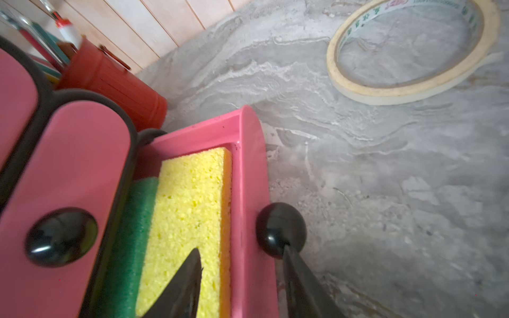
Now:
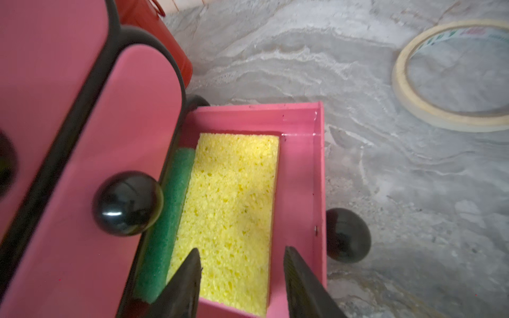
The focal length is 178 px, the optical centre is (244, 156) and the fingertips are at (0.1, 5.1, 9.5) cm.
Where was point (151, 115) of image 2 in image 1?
[95, 156]
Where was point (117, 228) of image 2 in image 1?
[52, 260]
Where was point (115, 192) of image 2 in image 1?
[42, 228]
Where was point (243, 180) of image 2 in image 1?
[196, 195]
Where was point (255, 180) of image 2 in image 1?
[206, 193]
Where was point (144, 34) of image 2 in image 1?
[79, 92]
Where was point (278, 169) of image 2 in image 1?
[229, 178]
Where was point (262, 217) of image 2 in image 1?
[212, 228]
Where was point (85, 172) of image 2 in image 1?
[20, 216]
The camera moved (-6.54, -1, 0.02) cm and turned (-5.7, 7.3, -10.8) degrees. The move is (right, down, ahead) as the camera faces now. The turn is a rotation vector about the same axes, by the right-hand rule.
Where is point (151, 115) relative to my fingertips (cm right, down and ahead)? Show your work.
Match in image 1: (95, 156)
Lens distortion: small
Without the rotation = (95, 156) rotated by (5.7, -7.3, 10.8) degrees = (54, 103)
Shift in x = 54 - 151 = -97 px
Pixels from centre = 54 - 244 = -190 px
Depth = (focal length · move right - pixels from centre · move ahead) / shift = (178 · (-6.54) - (-190) · 0.02) / (-97) = (-1164.12 - (-3.8)) / (-97) = -1160.32 / (-97) = 12.0 cm
Right of the camera ≈ -6.2 cm
Down from the camera ≈ -2.6 cm
Offset = (right, down, depth) - fingertips = (-6.2, -2.6, 12.0) - (0.1, 5.1, 9.5) = (-6.3, -7.7, 2.5) cm
Between the fingers? no
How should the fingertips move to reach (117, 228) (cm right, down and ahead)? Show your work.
Match in image 1: (52, 260)
Lens distortion: small
Without the rotation = (52, 260) rotated by (5.7, -7.3, 10.8) degrees = (-12, 209)
Shift in x = -12 - 117 = -129 px
Pixels from centre = -12 - 244 = -256 px
Depth = (focal length · move right - pixels from centre · move ahead) / shift = (178 · (-6.54) - (-256) · 0.02) / (-129) = (-1164.12 - (-5.12)) / (-129) = -1159 / (-129) = 9.0 cm
Right of the camera ≈ -6.5 cm
Down from the camera ≈ 3.4 cm
Offset = (right, down, depth) - fingertips = (-6.5, 3.4, 9.0) - (0.1, 5.1, 9.5) = (-6.6, -1.7, -0.5) cm
Between the fingers? no
